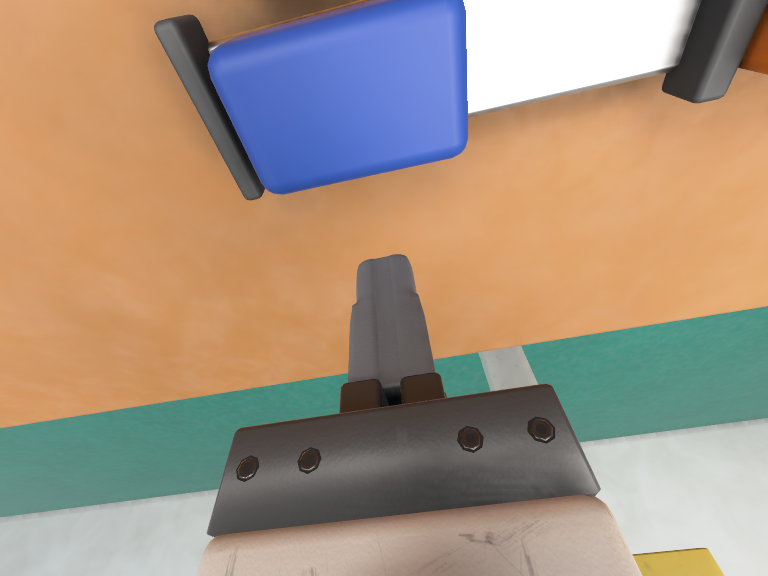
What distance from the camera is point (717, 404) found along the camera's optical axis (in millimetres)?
2399

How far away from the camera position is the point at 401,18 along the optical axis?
10.2 centimetres

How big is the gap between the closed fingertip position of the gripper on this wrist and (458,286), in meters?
0.17

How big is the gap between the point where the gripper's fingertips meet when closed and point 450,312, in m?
0.19

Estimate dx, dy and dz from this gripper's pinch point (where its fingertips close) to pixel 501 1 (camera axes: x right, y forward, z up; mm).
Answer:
(48, 5, 112)

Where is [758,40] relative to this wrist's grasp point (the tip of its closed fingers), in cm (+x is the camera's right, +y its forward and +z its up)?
(15.2, 0.3, 9.5)

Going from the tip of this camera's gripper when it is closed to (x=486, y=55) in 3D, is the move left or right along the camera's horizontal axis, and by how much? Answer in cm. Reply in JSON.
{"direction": "right", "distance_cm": 4.6}

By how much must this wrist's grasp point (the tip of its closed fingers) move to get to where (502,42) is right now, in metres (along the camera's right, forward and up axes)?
(0.052, 0.015, 0.103)

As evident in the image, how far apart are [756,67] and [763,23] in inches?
0.60

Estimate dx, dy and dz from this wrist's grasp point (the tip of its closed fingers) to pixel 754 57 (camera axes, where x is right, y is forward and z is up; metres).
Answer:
(0.153, 0.006, 0.090)

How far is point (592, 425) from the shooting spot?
8.317ft

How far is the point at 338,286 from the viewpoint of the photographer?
0.901 ft

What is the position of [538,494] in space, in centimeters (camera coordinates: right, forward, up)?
(2.5, 5.3, -3.4)

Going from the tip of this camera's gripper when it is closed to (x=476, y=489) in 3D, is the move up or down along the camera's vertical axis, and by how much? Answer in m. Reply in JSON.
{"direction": "down", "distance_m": 0.040}

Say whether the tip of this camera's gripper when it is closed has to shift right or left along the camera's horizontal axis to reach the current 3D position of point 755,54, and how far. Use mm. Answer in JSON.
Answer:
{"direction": "right", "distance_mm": 153}

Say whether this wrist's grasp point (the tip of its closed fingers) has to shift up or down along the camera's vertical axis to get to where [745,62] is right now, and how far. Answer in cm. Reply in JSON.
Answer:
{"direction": "up", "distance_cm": 9.0}

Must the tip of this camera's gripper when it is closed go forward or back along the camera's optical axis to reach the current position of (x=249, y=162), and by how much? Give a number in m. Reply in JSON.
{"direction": "forward", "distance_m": 0.032}

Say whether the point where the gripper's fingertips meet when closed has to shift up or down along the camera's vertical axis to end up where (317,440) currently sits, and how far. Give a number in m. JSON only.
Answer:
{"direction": "down", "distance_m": 0.037}
